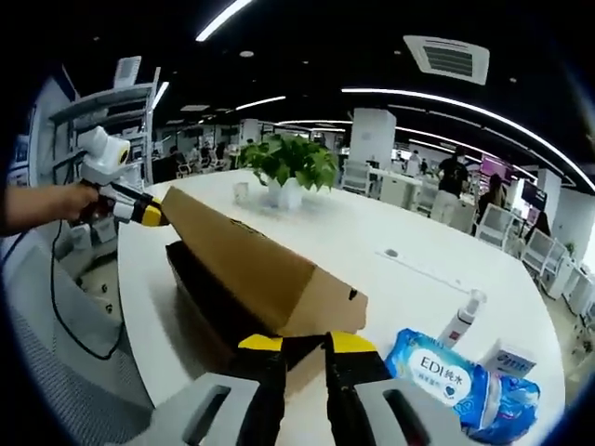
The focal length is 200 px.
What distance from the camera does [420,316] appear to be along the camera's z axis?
0.992 feet

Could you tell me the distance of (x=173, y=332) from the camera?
0.224m

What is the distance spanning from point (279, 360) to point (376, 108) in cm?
601.4

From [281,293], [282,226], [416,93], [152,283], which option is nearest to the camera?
[281,293]

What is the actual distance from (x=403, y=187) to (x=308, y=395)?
3191 mm

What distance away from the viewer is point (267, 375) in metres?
0.059

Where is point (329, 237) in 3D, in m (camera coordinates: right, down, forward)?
(0.069, -0.003, 0.573)

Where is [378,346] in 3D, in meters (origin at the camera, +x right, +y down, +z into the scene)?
(0.109, 0.161, 0.249)

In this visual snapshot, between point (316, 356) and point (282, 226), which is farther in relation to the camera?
point (282, 226)

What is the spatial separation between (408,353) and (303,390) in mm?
139

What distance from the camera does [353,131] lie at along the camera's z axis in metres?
4.953

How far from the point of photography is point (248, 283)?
10.3cm

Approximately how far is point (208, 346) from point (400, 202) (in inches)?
127.15

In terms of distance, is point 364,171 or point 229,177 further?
point 364,171

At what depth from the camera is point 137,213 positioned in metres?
0.190

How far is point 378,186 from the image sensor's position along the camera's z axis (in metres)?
3.270

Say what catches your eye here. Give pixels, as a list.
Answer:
- blue wipes pack (446, 381)

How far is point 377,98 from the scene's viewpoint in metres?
3.924
